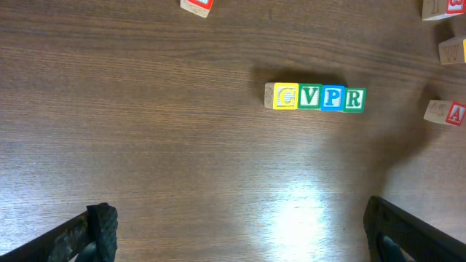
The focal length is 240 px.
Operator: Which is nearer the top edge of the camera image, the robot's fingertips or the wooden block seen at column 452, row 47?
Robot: The wooden block seen at column 452, row 47 is closer to the top edge than the robot's fingertips.
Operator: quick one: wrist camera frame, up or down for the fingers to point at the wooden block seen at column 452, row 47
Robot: Head up to aim at the wooden block seen at column 452, row 47.
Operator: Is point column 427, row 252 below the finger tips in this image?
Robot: Yes.
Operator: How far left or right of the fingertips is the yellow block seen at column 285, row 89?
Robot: It comes to 60 mm right.
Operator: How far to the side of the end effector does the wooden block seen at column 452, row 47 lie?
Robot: Should be 298 mm right.
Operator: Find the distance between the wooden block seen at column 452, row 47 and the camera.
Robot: About 319 mm from the camera.
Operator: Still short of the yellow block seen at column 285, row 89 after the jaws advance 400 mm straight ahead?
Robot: No.
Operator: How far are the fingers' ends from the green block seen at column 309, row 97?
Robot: Approximately 214 mm.
